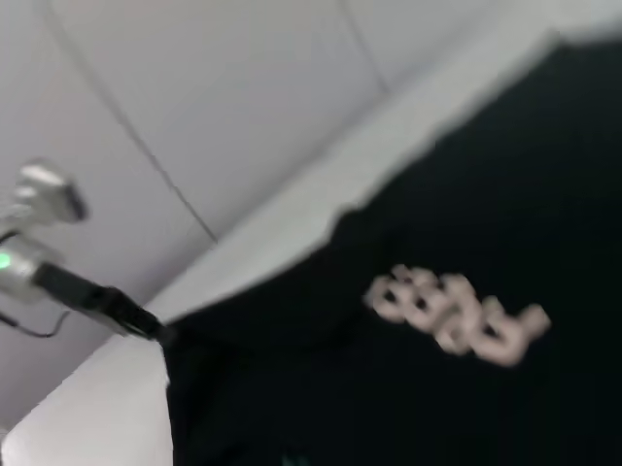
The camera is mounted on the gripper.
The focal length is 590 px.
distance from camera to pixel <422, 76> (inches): 42
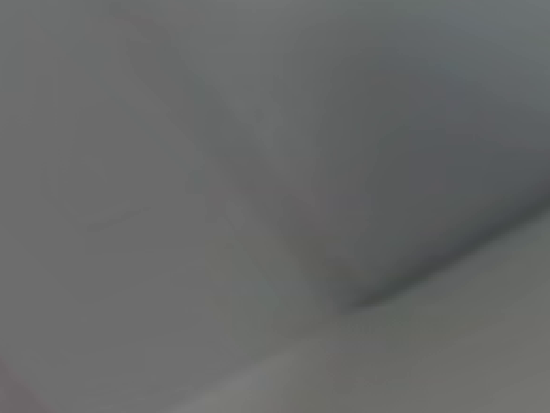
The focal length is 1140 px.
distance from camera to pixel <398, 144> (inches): 38
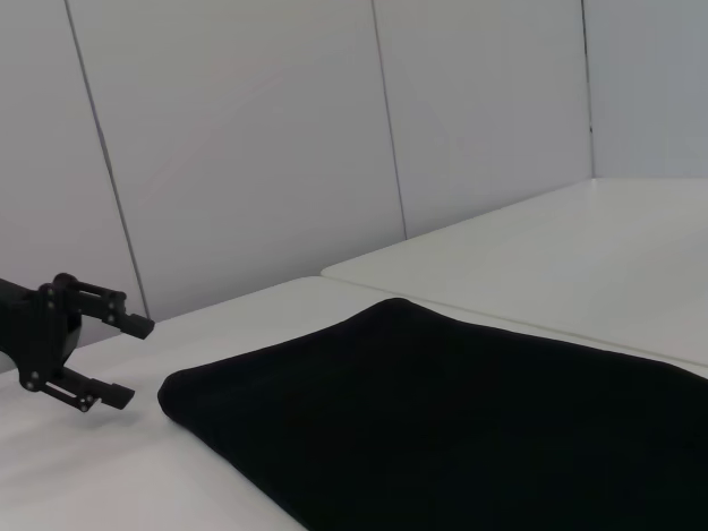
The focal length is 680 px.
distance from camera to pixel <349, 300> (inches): 30
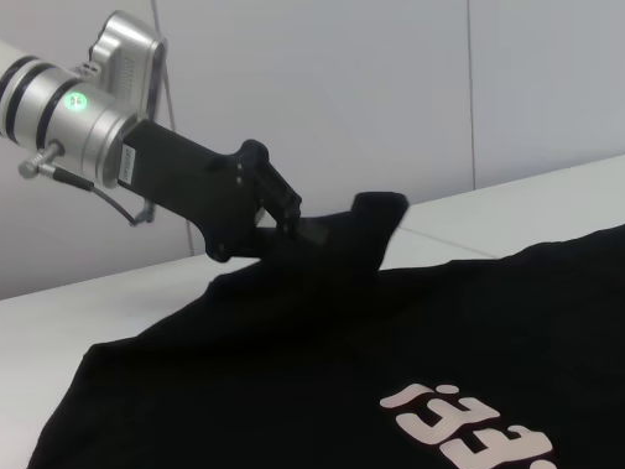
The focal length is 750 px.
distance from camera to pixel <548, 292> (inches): 23
